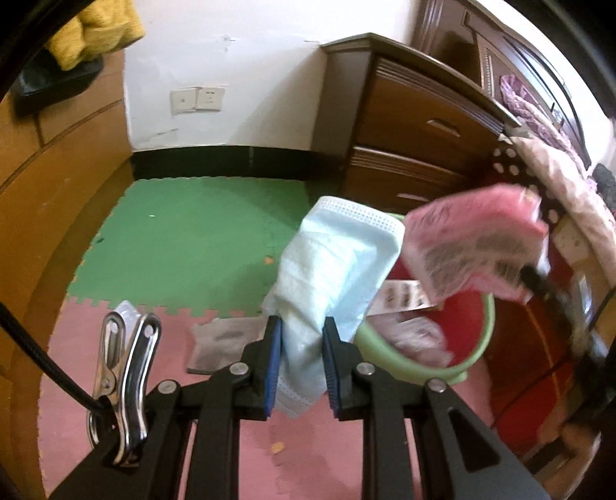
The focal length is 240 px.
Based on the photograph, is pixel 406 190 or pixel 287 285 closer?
pixel 287 285

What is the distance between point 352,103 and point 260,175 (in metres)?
0.513

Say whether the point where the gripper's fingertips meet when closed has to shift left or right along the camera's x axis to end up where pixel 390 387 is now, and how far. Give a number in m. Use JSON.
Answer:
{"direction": "right", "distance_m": 0.031}

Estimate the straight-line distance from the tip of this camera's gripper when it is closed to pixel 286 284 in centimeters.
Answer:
2.4

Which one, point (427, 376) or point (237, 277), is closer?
point (427, 376)

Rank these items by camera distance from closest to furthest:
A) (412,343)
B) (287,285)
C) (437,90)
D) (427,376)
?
(287,285)
(427,376)
(412,343)
(437,90)

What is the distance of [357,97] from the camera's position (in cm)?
35.1

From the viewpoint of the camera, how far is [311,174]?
732 millimetres

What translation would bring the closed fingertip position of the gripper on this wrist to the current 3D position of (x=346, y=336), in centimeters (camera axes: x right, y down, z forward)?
(3.1, 1.1, 1.0)

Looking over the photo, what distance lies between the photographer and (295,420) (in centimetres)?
34.2

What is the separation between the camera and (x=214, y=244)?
0.579 m

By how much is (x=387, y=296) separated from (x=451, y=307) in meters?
0.153

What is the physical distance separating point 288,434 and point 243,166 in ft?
2.671

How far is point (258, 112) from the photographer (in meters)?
0.649

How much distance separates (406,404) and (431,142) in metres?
0.520

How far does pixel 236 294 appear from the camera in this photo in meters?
0.494

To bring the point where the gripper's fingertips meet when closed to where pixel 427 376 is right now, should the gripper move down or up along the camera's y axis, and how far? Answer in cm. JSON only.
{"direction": "down", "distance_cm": 7.0}

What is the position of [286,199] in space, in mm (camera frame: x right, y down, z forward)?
(-37, -209, 754)

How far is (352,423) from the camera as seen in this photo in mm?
347

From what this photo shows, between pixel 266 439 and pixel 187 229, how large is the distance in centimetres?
54.5

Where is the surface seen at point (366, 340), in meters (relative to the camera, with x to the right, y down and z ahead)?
(0.059, 0.067, 0.189)

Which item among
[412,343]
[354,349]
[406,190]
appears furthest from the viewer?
[406,190]

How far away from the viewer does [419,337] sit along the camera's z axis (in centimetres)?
23.9

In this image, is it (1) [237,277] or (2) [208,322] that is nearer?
(2) [208,322]

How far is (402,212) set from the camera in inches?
21.62

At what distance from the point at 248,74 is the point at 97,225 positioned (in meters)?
0.665

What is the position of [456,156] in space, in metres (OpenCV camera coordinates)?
(0.376, -0.252, 0.426)
